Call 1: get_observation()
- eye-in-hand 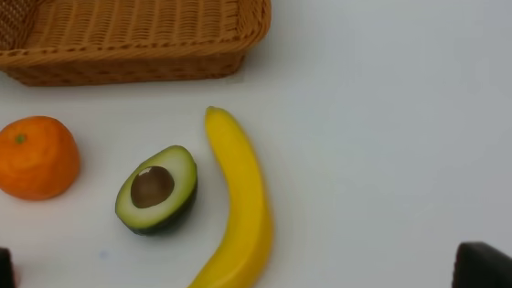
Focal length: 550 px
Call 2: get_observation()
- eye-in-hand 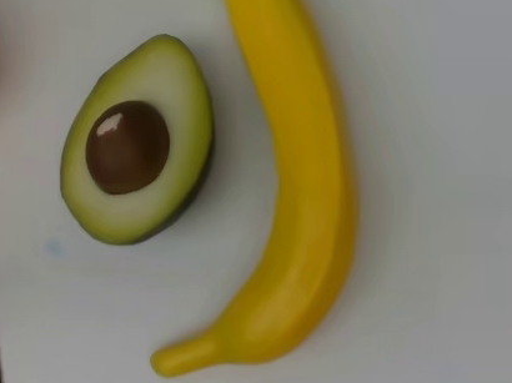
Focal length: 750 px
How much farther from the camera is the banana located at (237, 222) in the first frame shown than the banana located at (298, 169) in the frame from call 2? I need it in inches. 4.1 inches
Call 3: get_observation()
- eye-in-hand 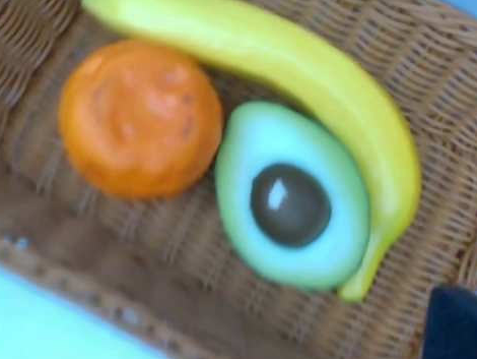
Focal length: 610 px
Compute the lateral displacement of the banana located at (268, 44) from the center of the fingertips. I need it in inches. right by 1.7 inches
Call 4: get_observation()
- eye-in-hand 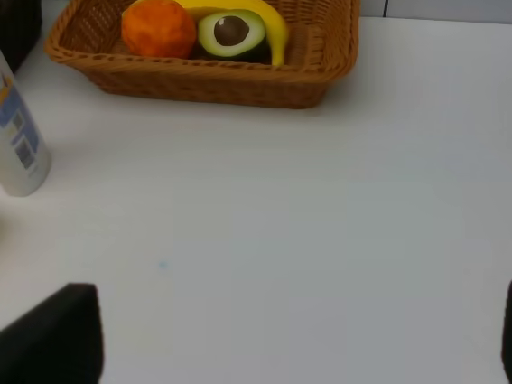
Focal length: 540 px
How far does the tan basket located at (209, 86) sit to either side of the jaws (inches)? left by 3.1 inches
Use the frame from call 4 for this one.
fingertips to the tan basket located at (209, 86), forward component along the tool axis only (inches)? about 16.7 inches
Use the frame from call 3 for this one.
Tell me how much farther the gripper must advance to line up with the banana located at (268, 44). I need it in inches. about 7.0 inches
